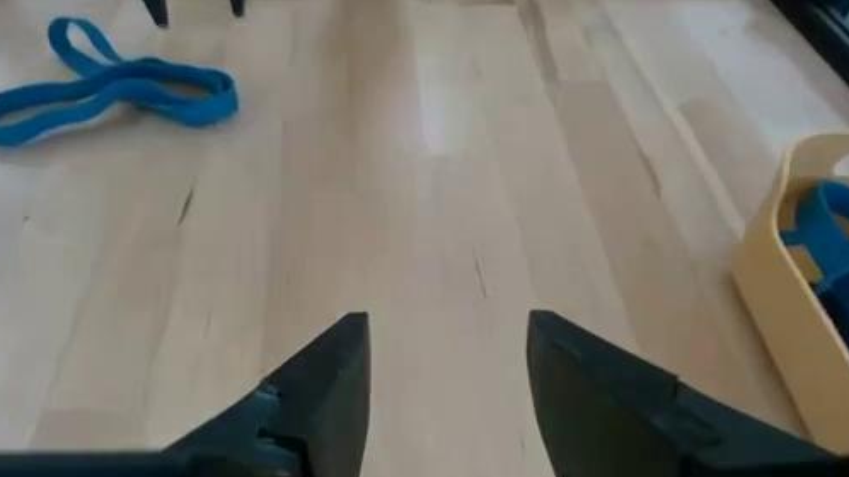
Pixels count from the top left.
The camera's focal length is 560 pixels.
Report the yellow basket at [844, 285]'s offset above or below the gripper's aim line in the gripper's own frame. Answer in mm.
The gripper should go 47 mm down.
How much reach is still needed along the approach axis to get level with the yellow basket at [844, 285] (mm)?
About 129 mm along the axis.
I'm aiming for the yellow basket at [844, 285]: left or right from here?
I'd say right.
